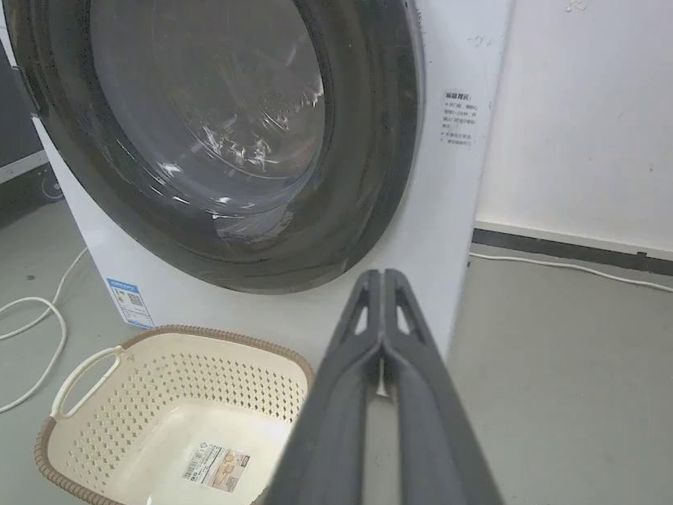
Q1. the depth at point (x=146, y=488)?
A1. about 0.56 meters

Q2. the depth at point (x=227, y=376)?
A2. about 0.63 meters

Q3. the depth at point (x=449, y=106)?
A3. about 0.35 meters

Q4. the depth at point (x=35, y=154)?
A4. about 1.20 meters

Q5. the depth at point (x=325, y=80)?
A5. about 0.34 meters

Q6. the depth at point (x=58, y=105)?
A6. about 0.50 meters

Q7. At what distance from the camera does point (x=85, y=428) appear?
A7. about 0.53 meters

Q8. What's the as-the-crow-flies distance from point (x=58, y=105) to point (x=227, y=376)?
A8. about 0.43 meters

